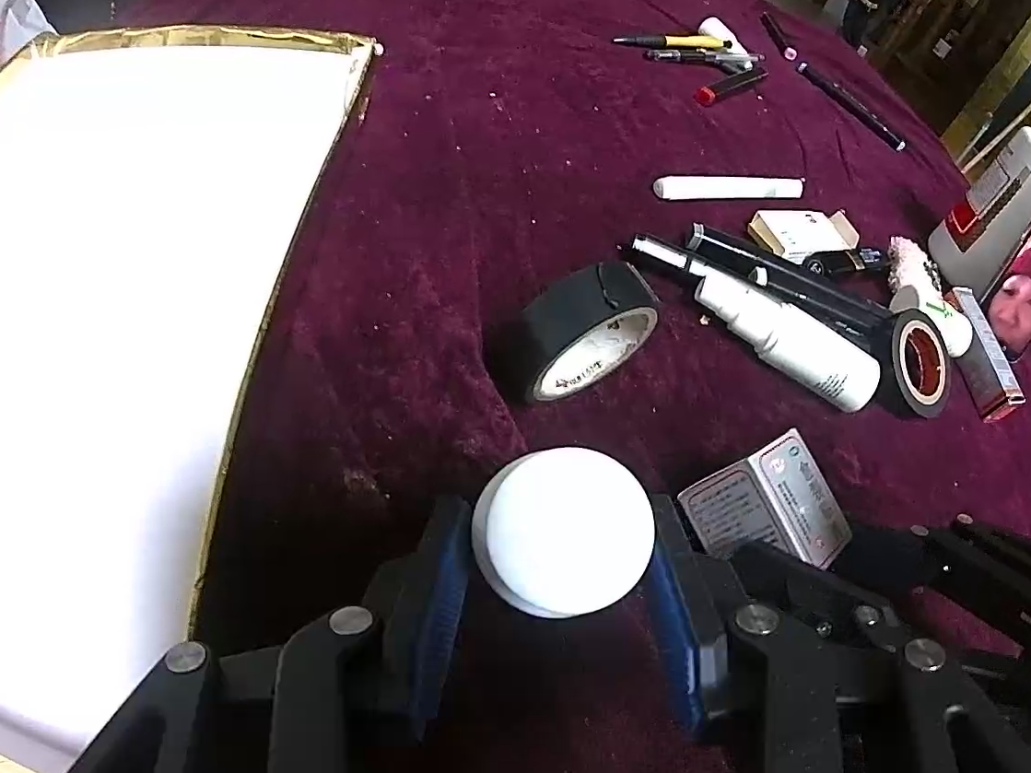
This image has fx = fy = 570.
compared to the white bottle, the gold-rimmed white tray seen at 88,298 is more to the left in this shot.
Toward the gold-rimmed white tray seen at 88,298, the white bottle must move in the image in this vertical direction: up.
